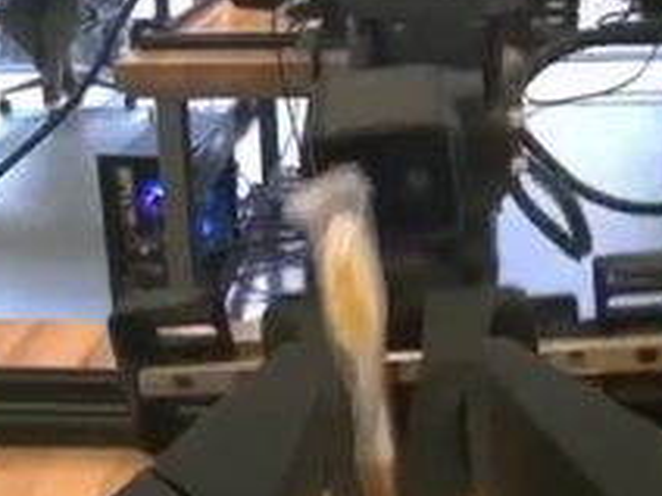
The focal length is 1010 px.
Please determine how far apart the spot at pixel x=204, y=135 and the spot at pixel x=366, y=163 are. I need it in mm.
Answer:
I get 2125 mm.
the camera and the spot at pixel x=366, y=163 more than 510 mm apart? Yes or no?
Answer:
no
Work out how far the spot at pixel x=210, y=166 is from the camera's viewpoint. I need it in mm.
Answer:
It's 2430 mm away.
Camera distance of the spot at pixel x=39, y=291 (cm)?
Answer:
282.8 cm.
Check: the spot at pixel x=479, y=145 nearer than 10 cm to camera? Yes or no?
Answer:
no
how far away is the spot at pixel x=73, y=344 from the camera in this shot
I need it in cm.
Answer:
80.0 cm.
